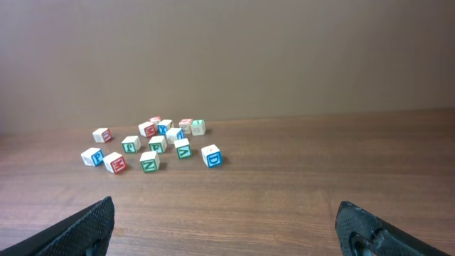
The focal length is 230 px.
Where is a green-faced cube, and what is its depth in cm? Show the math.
Position in the image: (157, 143)
Edges: (148, 144), (166, 144)
Span in the image = 166 - 148 = 18 px
Actual span ≈ 3.9 cm
Depth = focal length × actual span / span in the image = 230 × 3.9 / 18 = 49.8 cm
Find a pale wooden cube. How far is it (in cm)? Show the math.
Position in the image: (92, 156)
Edges: (92, 148), (92, 166)
Span in the image = 166 - 148 = 18 px
Actual span ≈ 4.0 cm
Depth = focal length × actual span / span in the image = 230 × 4.0 / 18 = 51.1 cm
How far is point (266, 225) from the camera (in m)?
0.314
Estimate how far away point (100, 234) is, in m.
0.085
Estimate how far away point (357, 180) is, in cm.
36.8
